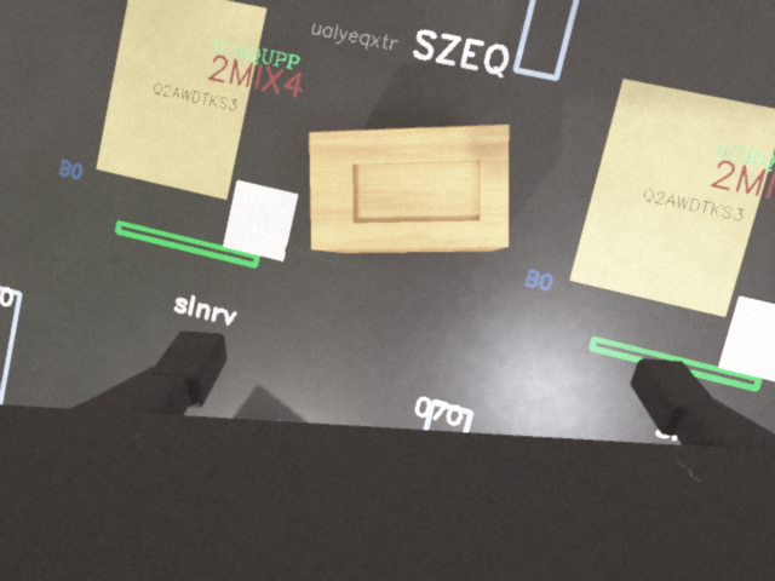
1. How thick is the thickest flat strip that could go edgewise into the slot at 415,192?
0.024 m
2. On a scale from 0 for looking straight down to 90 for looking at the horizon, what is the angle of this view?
7°
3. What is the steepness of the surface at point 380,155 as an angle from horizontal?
0°
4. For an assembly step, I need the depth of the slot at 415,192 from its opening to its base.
0.004 m
